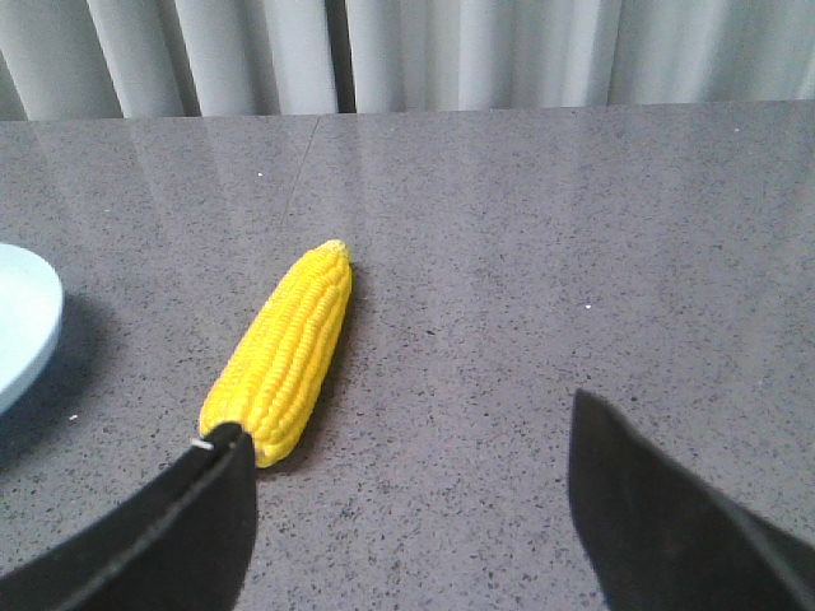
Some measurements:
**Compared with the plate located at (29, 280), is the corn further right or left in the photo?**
right

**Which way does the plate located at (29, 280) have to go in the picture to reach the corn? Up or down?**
down

